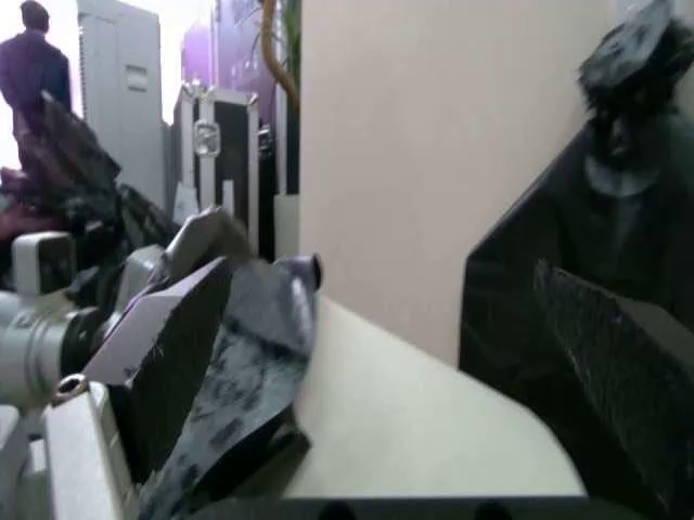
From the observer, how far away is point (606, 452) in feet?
1.068

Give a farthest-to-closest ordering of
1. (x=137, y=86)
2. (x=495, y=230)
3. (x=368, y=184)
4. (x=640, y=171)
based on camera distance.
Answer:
(x=137, y=86) → (x=368, y=184) → (x=495, y=230) → (x=640, y=171)

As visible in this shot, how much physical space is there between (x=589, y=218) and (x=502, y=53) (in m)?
0.183

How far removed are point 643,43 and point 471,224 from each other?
21.5 centimetres

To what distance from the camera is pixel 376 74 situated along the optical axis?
58.8cm

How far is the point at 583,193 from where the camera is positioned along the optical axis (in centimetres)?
34.0

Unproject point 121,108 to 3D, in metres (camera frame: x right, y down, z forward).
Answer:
(-0.915, -0.483, 1.459)

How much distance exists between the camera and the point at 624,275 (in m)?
0.316

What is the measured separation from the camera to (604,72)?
0.302m

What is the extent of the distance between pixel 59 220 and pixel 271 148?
792 mm

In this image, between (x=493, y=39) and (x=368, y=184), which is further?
(x=368, y=184)

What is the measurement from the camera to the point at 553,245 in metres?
0.363

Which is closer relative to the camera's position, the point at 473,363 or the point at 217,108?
the point at 473,363

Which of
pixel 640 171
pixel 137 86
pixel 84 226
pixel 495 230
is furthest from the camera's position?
pixel 137 86

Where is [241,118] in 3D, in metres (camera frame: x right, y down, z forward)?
(-0.335, -0.364, 1.179)

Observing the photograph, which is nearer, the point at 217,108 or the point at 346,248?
the point at 346,248

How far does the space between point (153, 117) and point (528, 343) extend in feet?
5.383

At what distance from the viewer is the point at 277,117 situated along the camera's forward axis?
148.1 cm

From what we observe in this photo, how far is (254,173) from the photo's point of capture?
1227 mm

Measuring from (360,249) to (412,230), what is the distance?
123 millimetres

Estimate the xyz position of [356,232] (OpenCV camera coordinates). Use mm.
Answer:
(27, -42, 644)

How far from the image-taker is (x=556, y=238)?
0.361 meters

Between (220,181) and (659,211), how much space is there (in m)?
1.108
